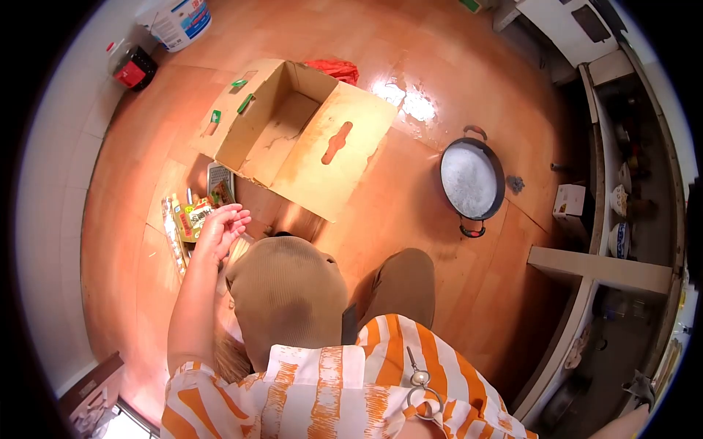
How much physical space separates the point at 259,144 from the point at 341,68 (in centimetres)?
34.6

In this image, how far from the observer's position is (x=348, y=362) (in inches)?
6.47

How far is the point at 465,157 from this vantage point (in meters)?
0.605

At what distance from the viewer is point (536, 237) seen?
77.0 cm

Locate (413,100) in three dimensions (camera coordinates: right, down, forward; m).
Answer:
(0.168, -0.444, 0.636)

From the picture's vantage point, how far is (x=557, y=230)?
2.541ft

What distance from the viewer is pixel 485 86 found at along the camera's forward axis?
68.6cm

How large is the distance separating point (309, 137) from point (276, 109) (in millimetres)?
246

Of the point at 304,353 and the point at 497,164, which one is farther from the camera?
the point at 497,164

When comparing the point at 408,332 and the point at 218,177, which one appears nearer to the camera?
the point at 408,332

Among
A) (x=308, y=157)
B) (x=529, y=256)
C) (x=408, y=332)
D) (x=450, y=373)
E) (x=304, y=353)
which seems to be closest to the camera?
(x=304, y=353)

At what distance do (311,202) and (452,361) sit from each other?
0.384 m

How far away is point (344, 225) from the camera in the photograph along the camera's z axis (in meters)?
0.621

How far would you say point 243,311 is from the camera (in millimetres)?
202

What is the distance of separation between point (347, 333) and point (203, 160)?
64.0cm

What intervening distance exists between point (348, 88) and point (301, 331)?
49.8 cm

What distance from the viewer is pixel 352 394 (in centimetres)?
14.2

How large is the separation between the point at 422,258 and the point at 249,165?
1.780 feet

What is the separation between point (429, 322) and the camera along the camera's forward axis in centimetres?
50.3

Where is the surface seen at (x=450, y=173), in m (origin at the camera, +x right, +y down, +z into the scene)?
(0.254, -0.176, 0.598)

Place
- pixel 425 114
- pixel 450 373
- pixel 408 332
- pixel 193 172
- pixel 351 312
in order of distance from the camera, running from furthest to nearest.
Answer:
1. pixel 425 114
2. pixel 193 172
3. pixel 408 332
4. pixel 351 312
5. pixel 450 373

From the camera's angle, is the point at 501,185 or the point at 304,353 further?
the point at 501,185

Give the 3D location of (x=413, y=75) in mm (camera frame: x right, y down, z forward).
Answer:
(180, -561, 634)
